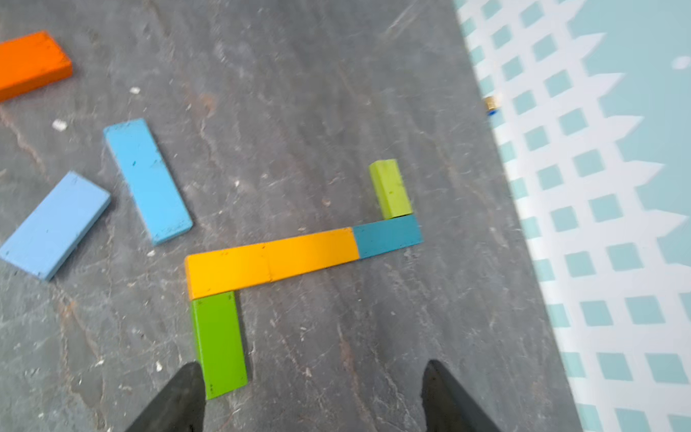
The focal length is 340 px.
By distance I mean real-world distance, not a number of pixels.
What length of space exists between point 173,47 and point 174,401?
30.6cm

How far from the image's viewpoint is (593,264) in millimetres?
510

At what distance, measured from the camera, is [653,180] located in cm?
46.0

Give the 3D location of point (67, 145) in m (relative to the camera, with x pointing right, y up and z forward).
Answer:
(-0.200, 0.047, 0.225)

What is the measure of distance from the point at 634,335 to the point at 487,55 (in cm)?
44.8

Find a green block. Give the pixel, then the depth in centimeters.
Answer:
(218, 343), 23.6 centimeters

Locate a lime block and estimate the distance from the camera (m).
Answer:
(390,189), 0.378 m

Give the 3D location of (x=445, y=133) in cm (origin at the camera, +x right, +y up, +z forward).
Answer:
(13.9, 11.1, 49.6)

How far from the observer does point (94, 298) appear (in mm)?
213

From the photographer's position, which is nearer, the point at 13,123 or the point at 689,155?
the point at 13,123

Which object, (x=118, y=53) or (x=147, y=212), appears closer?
(x=147, y=212)

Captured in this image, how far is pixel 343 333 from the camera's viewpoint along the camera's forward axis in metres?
0.31

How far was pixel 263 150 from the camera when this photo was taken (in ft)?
1.04

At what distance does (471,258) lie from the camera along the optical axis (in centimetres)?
44.7

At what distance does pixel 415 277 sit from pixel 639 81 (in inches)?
15.09

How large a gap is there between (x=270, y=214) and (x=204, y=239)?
0.06 meters

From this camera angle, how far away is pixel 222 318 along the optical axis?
243mm

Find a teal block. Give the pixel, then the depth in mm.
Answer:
[386, 235], 356 mm

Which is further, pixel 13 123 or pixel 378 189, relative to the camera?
pixel 378 189

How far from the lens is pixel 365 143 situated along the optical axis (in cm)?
39.8
